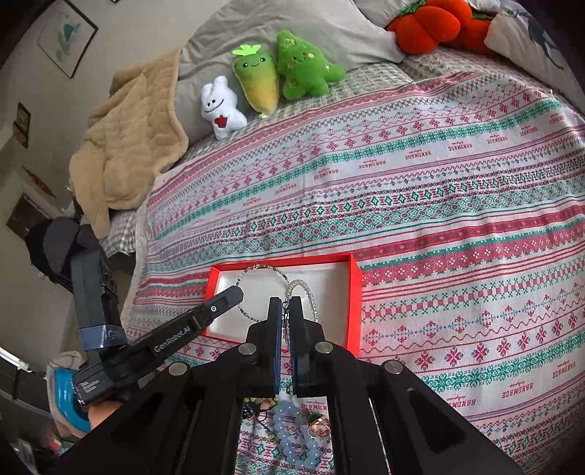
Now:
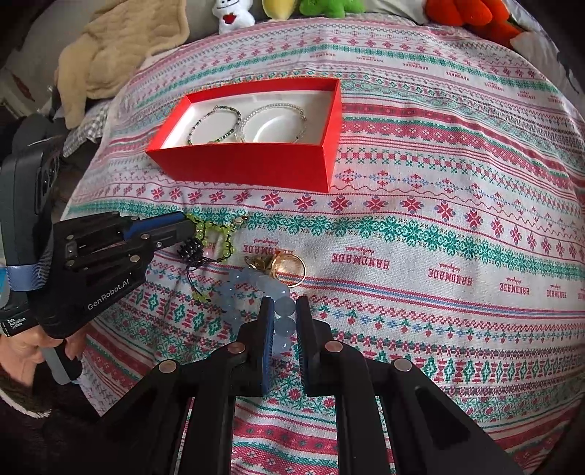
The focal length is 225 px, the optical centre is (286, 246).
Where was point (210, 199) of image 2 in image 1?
hidden
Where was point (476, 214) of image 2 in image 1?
[483, 347]
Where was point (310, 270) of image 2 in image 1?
hidden
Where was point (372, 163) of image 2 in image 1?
[392, 319]
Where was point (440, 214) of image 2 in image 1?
[448, 362]
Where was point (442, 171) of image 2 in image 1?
[455, 308]
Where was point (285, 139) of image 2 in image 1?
hidden
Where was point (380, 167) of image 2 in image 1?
[400, 322]
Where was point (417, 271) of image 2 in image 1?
hidden
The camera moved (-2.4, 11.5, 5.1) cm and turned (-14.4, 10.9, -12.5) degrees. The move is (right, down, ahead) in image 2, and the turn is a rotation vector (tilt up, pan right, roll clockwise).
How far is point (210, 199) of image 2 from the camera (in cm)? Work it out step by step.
Match in image 1: hidden, so can't triangulate
Estimated depth ≈ 21.0 cm
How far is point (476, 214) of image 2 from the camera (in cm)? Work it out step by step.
Match in image 1: (483, 347)
Lens distortion: too large to triangulate
Estimated depth ≈ 13.4 cm
